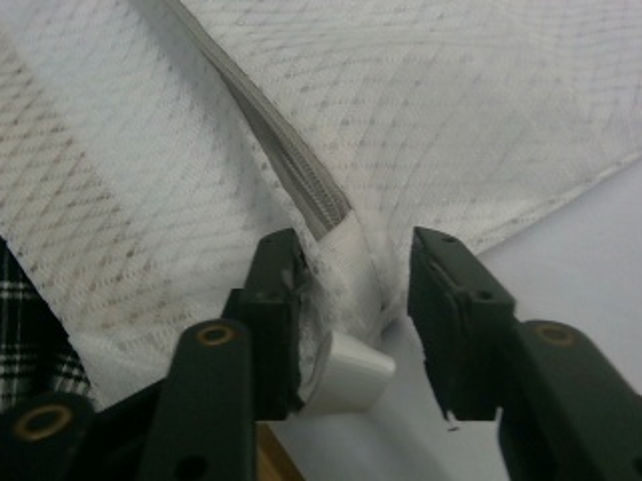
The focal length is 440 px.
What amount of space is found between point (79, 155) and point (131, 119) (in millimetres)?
20

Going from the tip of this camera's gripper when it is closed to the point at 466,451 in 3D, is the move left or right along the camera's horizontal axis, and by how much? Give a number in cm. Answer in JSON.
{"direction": "right", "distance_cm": 3.4}

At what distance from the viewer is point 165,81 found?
0.139 m

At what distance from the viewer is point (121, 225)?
11.3cm

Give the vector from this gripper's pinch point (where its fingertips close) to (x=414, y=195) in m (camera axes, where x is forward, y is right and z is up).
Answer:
(0.023, 0.021, 0.020)

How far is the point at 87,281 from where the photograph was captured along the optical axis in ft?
0.341

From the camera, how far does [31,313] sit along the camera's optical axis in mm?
185

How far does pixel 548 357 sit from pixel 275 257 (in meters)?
0.051

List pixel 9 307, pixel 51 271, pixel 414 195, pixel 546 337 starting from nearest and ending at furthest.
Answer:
pixel 546 337 < pixel 51 271 < pixel 414 195 < pixel 9 307

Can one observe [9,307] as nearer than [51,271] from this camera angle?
No

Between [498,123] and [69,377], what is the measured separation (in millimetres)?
207

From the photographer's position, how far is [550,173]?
14.6 centimetres

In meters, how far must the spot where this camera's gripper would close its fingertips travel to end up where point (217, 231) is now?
0.037

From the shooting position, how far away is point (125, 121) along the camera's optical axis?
132mm

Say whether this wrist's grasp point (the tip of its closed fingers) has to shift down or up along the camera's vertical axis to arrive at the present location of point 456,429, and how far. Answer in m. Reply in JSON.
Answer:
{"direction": "down", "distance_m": 0.050}

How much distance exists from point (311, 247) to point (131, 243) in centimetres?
4.8

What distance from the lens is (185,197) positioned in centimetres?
12.1

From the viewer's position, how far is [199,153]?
12.9 cm

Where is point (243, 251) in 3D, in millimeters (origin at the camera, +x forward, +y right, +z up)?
(114, -20, -3)

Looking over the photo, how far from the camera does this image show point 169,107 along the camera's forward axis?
13.6 cm

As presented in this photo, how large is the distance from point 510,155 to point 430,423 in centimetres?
9.0

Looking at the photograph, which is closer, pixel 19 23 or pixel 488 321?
pixel 488 321

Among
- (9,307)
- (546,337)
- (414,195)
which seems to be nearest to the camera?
(546,337)

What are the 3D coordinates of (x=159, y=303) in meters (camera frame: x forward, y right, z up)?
(0.105, -0.039, -0.015)

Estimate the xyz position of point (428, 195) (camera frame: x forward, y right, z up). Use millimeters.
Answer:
(138, 34, 14)

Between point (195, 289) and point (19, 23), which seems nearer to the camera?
point (195, 289)

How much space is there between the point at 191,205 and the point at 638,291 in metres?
0.143
